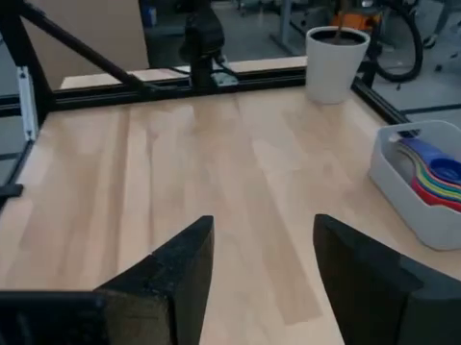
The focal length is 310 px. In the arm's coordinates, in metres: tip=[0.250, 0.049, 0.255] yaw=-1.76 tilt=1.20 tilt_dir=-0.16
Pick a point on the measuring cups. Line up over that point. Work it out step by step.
Measuring cups: at (444, 182)
Going straight down, the gripper lands: below the picture
Error right in the picture ≈ 0.264 m
Error up in the picture ≈ 0.237 m
Picture right, in the arm's axes = (cos(yaw), sin(yaw)) = (cos(-1.76), sin(-1.76)) = (-0.188, -0.982)
Picture up, in the arm's axes = (-sin(yaw), cos(yaw)) = (0.982, -0.188)
Move = error right · picture right + error up · picture up = 0.264 · (-0.188, -0.982) + 0.237 · (0.982, -0.188) = (0.183, -0.304) m
Goal = tip + move = (0.250, 0.049) + (0.183, -0.304) = (0.433, -0.255) m
Length of the move = √(0.183² + (-0.304)²) = 0.355 m
Lined up before the move (within 0.02 m)? 0.355 ≥ 0.02, so no
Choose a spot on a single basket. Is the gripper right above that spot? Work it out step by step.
Single basket: at (432, 228)
Going straight down, the gripper lands: below the picture
Error right in the picture ≈ 0.238 m
Error up in the picture ≈ 0.186 m
Picture right, in the arm's axes = (cos(yaw), sin(yaw)) = (cos(-1.76), sin(-1.76)) = (-0.188, -0.982)
Picture up, in the arm's axes = (-sin(yaw), cos(yaw)) = (0.982, -0.188)
Move = error right · picture right + error up · picture up = 0.238 · (-0.188, -0.982) + 0.186 · (0.982, -0.188) = (0.138, -0.269) m
Goal = tip + move = (0.250, 0.049) + (0.138, -0.269) = (0.388, -0.220) m
Length of the move = √(0.138² + (-0.269)²) = 0.302 m
Lined up (within 0.02 m)? 0.302 ≥ 0.02, so no
